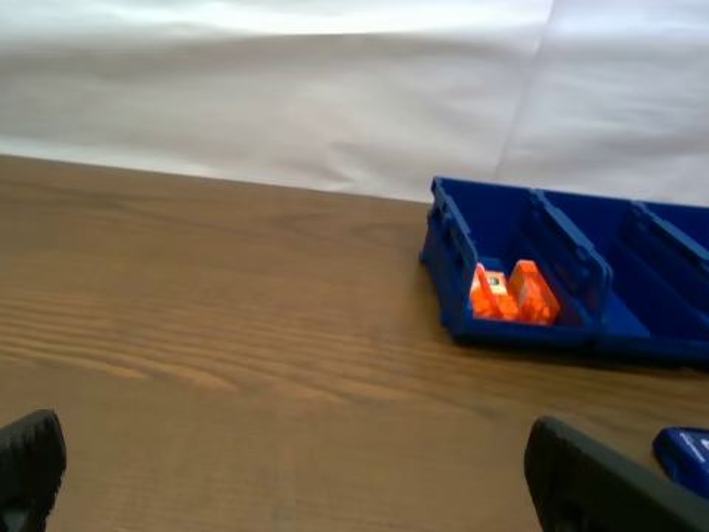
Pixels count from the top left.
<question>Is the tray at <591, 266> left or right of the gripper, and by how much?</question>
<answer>right 20.9 centimeters</answer>
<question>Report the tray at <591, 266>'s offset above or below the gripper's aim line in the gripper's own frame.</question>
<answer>down 8.1 centimeters</answer>
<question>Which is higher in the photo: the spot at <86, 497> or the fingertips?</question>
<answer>the fingertips</answer>
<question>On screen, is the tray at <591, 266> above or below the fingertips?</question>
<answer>above</answer>
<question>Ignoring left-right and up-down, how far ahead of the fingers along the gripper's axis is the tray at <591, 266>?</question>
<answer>25.6 centimeters</answer>
